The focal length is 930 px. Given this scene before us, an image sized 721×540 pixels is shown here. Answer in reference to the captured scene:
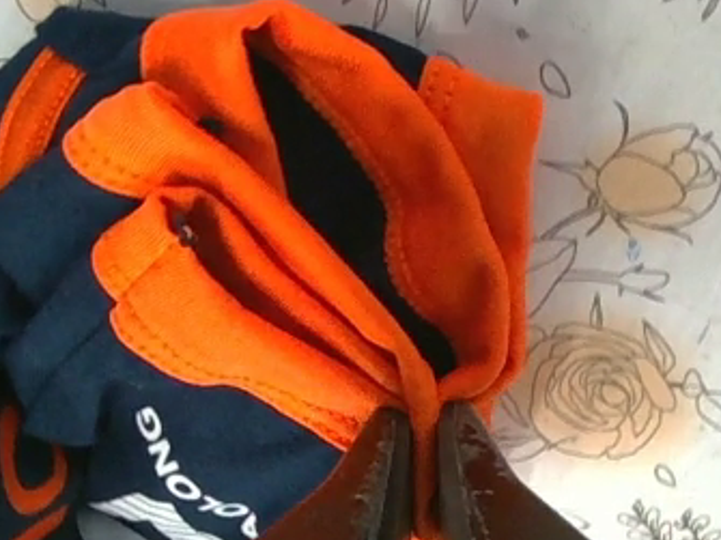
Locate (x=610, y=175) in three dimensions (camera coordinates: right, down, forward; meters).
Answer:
(0.039, -0.015, 0.143)

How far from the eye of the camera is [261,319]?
0.138 meters

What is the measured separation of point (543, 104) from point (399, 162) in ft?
0.079

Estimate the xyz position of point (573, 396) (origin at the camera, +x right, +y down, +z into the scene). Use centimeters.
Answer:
(3.7, 2.2, 16.0)

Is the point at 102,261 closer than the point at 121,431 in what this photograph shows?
Yes

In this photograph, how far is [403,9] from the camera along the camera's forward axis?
144 millimetres

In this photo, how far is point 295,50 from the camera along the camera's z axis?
0.134 meters

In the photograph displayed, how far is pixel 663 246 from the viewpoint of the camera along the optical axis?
0.144 metres

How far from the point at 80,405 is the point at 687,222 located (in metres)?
0.102

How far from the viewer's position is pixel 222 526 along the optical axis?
0.166m

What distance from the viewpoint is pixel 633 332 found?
15.2 cm

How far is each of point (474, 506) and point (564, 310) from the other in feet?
0.211

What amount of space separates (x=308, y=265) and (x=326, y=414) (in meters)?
0.024

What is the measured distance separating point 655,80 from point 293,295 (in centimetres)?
6.2

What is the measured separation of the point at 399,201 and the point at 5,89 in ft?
0.219

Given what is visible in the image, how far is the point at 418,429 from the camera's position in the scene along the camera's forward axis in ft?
0.442

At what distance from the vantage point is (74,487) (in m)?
0.171

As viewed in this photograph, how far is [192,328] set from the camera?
0.449 ft

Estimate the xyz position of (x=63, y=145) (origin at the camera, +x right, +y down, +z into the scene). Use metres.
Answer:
(-0.043, -0.018, 0.140)

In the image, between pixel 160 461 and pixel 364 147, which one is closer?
pixel 364 147

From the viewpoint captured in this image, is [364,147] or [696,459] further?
[696,459]
